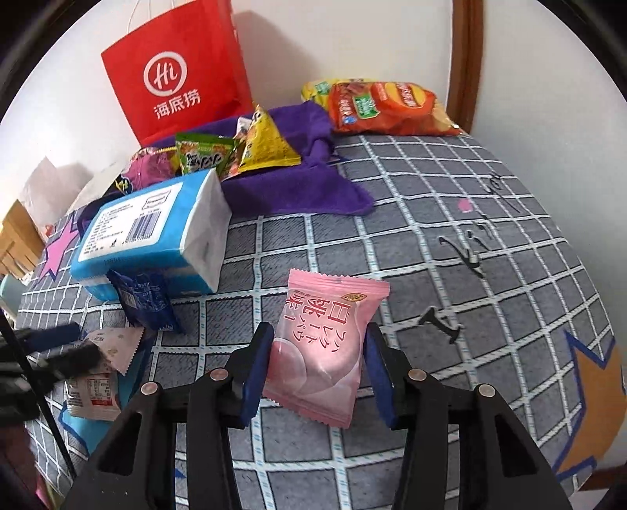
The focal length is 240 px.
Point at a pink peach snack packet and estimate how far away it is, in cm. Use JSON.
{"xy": [325, 345], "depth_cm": 10.1}
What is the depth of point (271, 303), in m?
0.161
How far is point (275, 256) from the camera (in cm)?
18.2
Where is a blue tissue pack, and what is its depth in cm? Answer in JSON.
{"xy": [157, 232], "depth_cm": 13.3}
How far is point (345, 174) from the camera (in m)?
0.238
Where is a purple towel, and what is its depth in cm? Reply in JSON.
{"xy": [298, 188], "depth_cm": 19.6}
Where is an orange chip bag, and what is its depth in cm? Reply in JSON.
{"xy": [388, 108], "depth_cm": 26.9}
